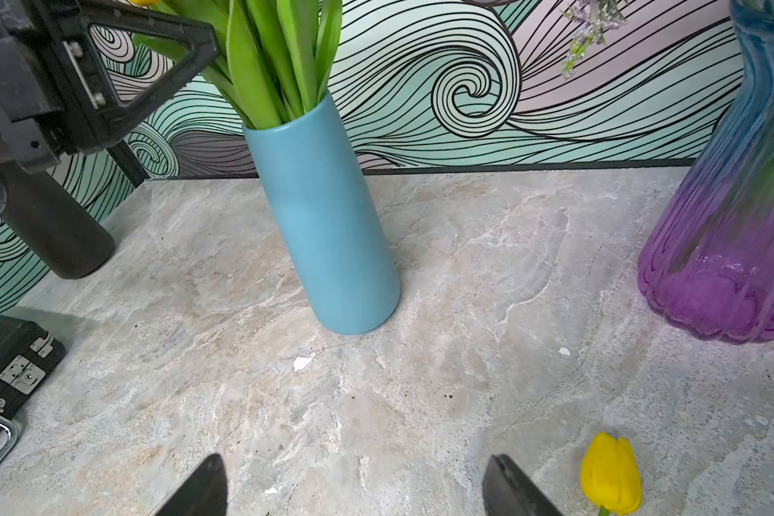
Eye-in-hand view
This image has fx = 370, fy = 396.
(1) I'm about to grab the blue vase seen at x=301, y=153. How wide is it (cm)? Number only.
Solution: 8.1
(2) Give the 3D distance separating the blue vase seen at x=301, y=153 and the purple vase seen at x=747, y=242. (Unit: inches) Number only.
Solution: 12.1
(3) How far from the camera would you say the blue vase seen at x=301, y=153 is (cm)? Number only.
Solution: 27.0
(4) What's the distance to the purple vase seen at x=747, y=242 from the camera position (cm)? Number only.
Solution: 25.1
